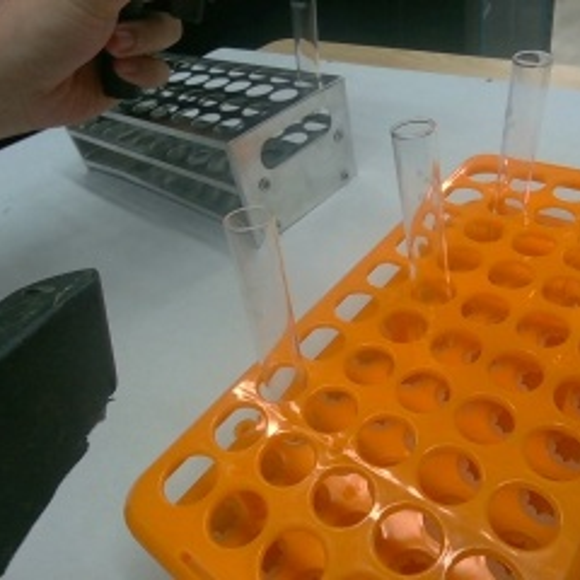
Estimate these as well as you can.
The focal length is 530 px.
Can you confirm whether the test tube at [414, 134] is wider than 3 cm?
no

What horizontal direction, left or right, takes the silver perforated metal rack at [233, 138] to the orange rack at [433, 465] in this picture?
right

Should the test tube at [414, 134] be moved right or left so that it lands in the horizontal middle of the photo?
left

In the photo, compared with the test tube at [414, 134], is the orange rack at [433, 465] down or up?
down

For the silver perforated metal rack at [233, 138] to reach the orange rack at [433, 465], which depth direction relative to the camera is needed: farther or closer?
closer

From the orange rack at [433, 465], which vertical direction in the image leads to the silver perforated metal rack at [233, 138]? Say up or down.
up

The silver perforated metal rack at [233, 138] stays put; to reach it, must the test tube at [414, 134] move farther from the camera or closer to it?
farther

